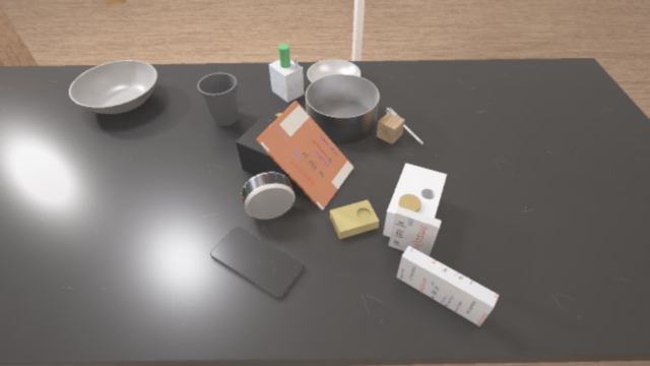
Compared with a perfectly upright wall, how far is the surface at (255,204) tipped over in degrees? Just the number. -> 0
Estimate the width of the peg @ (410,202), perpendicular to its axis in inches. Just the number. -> 1.4
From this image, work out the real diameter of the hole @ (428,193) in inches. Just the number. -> 0.9
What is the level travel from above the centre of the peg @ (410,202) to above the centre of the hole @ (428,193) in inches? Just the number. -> 1.6
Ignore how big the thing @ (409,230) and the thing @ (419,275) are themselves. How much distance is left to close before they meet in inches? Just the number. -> 1.1
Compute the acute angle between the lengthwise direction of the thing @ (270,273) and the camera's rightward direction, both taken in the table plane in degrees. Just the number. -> 32
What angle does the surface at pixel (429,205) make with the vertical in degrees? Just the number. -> 90
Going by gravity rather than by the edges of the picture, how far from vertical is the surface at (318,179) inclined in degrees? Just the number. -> 48
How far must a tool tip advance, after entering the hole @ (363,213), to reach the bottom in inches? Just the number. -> 0.3
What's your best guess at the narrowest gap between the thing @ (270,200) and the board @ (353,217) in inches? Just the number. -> 2.5
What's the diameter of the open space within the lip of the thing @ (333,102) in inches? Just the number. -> 5.8
